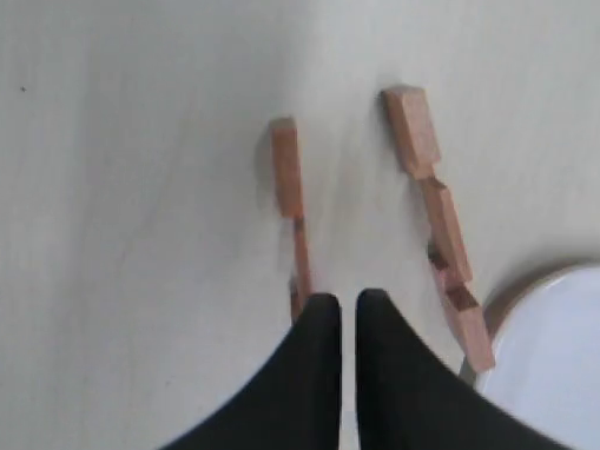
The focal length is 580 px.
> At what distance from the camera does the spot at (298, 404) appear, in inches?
3 in
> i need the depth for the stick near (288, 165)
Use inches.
6 in
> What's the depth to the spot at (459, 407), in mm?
73 mm
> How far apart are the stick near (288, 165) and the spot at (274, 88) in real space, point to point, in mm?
21 mm
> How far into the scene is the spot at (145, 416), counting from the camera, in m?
0.18 m
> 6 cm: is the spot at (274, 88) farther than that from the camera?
yes
